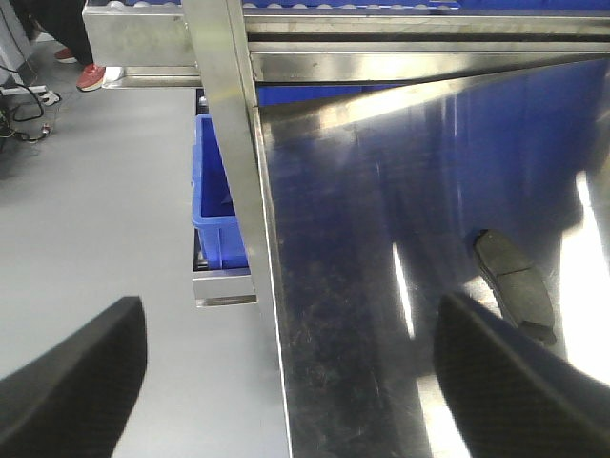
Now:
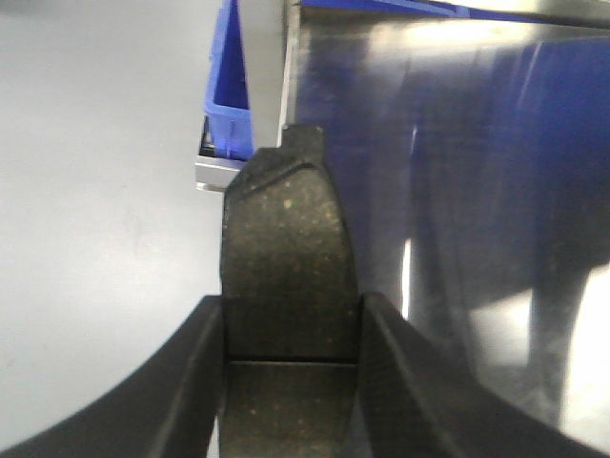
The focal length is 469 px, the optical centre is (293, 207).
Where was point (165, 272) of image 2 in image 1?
[177, 409]
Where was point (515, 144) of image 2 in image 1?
[452, 162]
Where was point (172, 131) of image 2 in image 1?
[164, 269]
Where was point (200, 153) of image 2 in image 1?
[195, 270]
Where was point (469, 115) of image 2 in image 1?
[410, 150]
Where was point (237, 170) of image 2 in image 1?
[232, 277]
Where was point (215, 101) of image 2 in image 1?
[202, 214]
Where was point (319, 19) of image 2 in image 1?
[275, 112]
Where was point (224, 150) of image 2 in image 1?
[217, 261]
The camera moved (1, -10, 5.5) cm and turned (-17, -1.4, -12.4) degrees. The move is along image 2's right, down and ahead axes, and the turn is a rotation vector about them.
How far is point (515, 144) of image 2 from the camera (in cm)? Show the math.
Match in image 1: (452, 162)
Lens distortion: small
With the camera's turn undone = (452, 162) rotated by (17, 1.4, 12.4) degrees = (498, 54)
Disparity in y = 54 - 144 = -90 px
Pixels from centre = 54 - 207 = -153 px
Depth = (focal length * move down - pixels from centre * move ahead) / disparity = (469 * (-10) - (-153) * 5.5) / (-90) = (-4690 - (-841.5)) / (-90) = -3848.5 / (-90) = 42.8 cm
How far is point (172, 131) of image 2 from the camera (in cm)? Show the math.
Match in image 1: (164, 269)
Lens distortion: small
With the camera's turn undone = (164, 269) rotated by (17, 1.4, 12.4) degrees = (179, 102)
Disparity in y = 102 - 131 = -29 px
Pixels from centre = 102 - 207 = -105 px
Depth = (focal length * move down - pixels from centre * move ahead) / disparity = (469 * (-10) - (-105) * 5.5) / (-29) = (-4690 - (-577.5)) / (-29) = -4112.5 / (-29) = 141.8 cm
